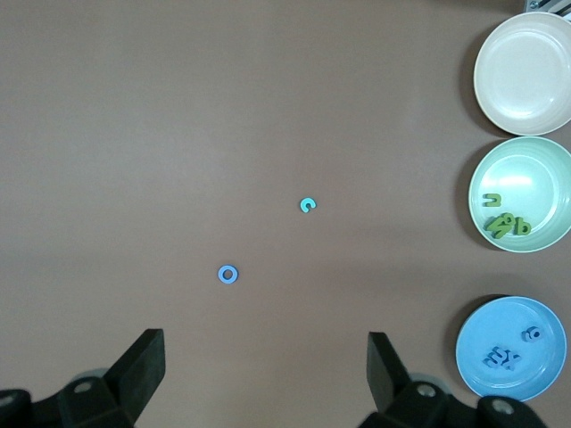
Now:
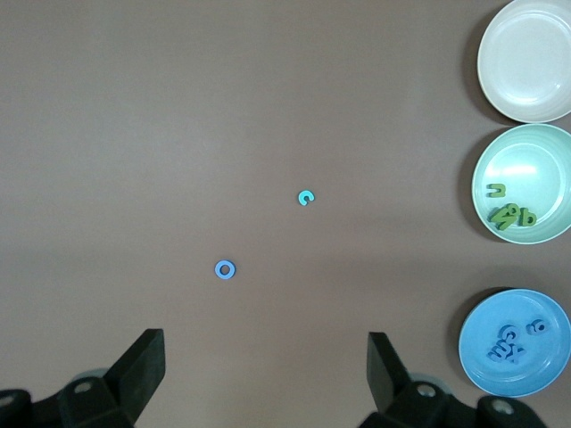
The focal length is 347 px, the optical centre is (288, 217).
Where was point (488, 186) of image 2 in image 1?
[484, 196]
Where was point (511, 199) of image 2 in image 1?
[507, 208]
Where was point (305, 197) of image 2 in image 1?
[307, 204]
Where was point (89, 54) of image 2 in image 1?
[101, 64]
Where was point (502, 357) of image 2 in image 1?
[498, 363]
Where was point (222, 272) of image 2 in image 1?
[225, 276]
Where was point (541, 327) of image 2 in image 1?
[536, 334]
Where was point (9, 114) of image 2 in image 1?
[21, 120]
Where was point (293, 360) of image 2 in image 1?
[293, 364]
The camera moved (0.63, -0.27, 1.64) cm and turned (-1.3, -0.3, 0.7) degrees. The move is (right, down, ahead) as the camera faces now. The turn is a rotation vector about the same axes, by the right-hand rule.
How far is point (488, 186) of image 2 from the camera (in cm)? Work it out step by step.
Match in image 1: (484, 196)
Lens distortion: small
Without the rotation = (484, 196) rotated by (1.3, 0.3, -0.7) degrees = (486, 186)
Shift in x = 486 - 488 = -2 px, too small to triangulate
Depth ≈ 57.8 cm
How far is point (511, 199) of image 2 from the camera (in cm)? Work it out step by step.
Match in image 1: (507, 208)
Lens distortion: small
Without the rotation = (507, 208) rotated by (1.3, 0.3, -0.7) degrees = (510, 197)
Shift in y = 197 - 199 = -2 px, too small to triangulate
Depth ≈ 58.3 cm
